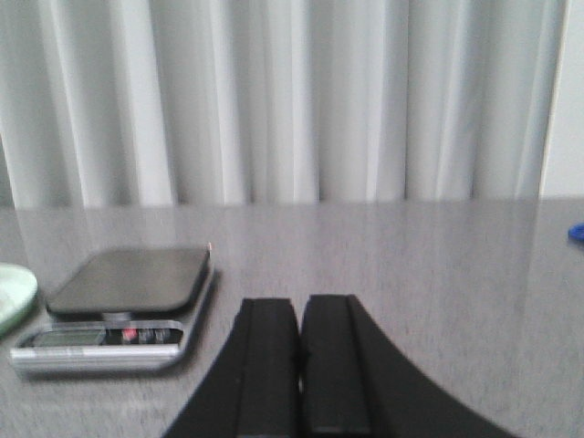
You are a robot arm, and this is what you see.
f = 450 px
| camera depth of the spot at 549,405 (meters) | 0.331 |
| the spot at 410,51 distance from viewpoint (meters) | 0.753 |
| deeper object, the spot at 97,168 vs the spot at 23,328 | spot at 97,168 |
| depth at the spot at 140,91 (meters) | 0.778 |
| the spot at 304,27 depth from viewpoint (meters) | 0.728 |
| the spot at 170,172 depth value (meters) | 0.821 |
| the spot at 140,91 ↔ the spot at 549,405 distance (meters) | 0.721 |
